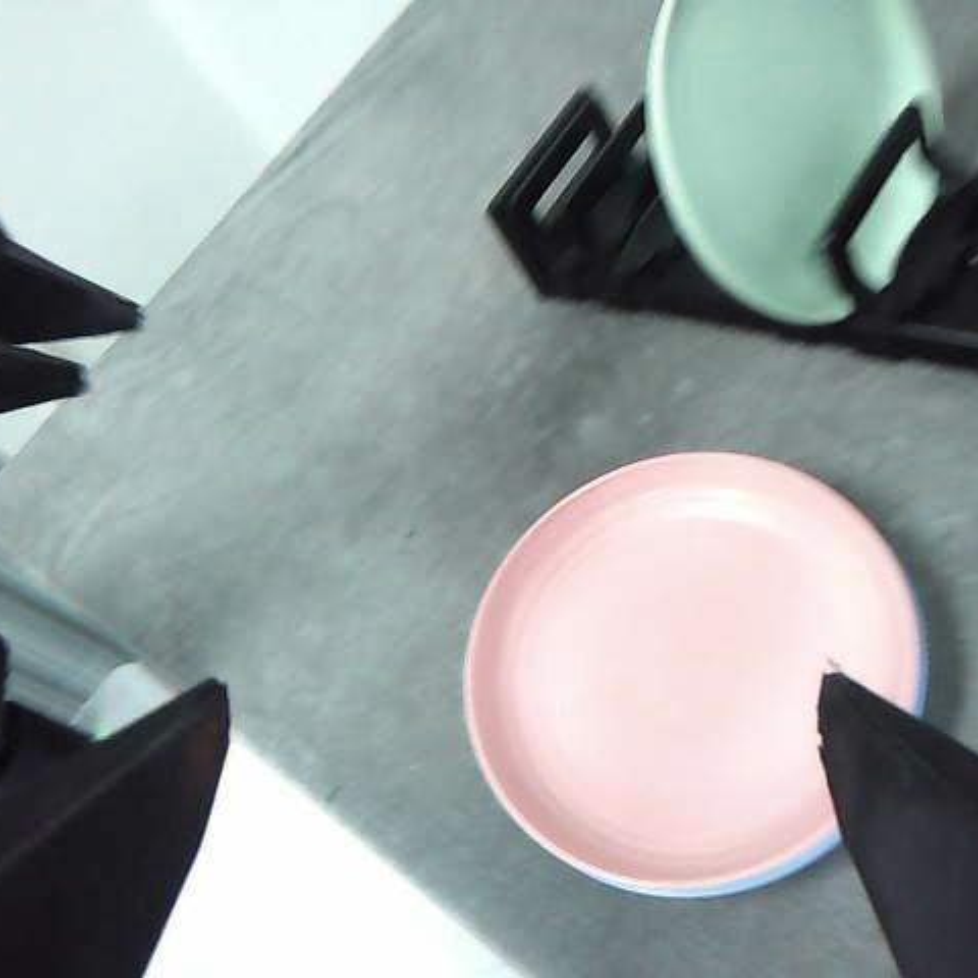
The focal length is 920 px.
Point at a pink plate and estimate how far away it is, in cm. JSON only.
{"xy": [659, 630], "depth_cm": 43.5}
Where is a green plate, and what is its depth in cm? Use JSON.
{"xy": [777, 96], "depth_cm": 45.8}
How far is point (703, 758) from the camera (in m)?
0.393
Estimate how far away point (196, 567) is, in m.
0.640
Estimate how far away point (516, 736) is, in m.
0.431
